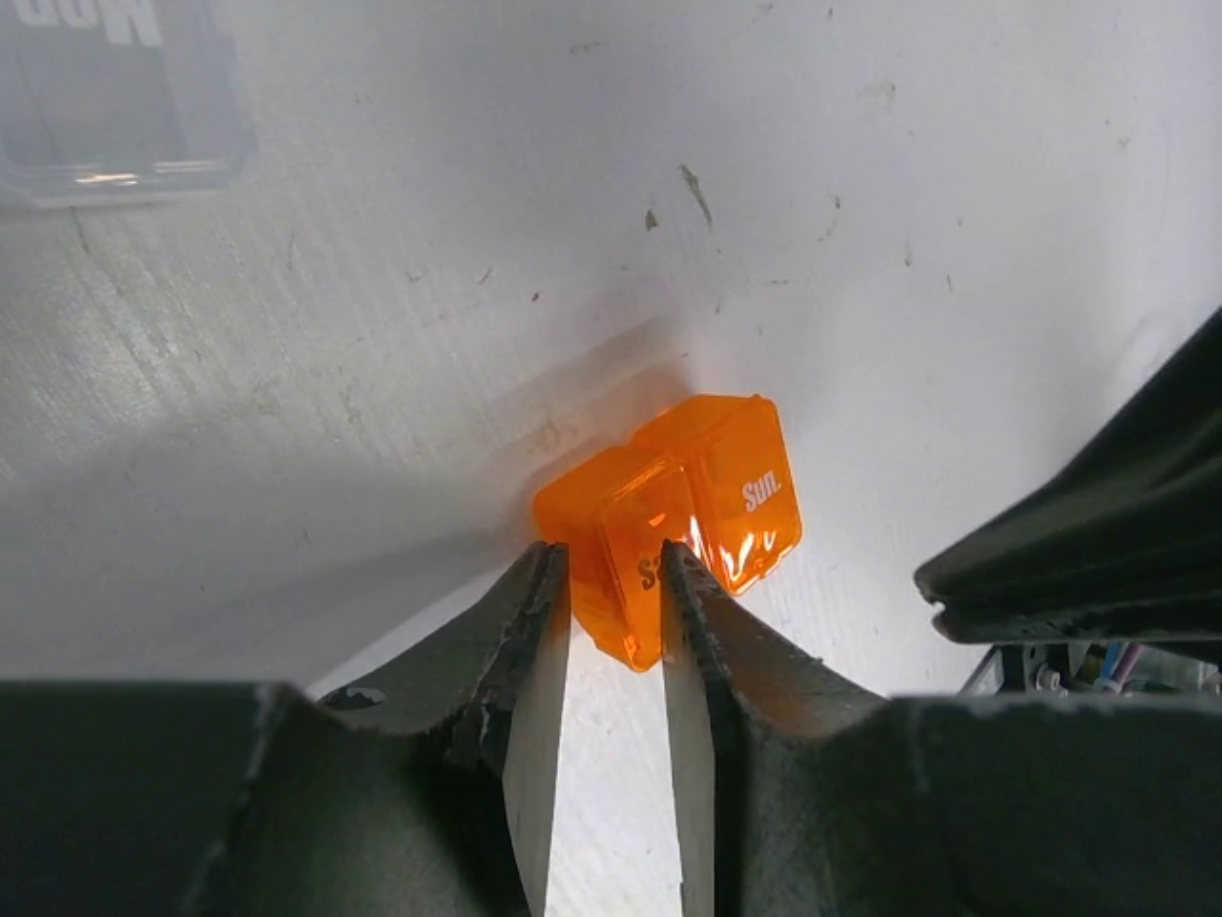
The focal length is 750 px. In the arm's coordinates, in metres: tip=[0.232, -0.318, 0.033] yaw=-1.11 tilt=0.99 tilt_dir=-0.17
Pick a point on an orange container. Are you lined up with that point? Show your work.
Orange container: at (697, 505)
Where the gripper would land if lowered straight down: (612, 556)
Offset right in the image: about 0.016 m
Offset up in the image: about 0.010 m
Image right, in the arm's axes = (cos(yaw), sin(yaw)) = (cos(-1.11), sin(-1.11)) = (0.445, -0.896)
Image up, in the arm's axes = (-sin(yaw), cos(yaw)) = (0.896, 0.445)
Move = offset right * image right + offset up * image up = 0.016 * (0.445, -0.896) + 0.010 * (0.896, 0.445) = (0.016, -0.010) m
Target = tip + move = (0.232, -0.318) + (0.016, -0.010) = (0.248, -0.328) m
Distance to move = sqrt(0.016^2 + (-0.010)^2) = 0.019 m
Lined up (within 0.02 m)? 0.019 < 0.02, so yes
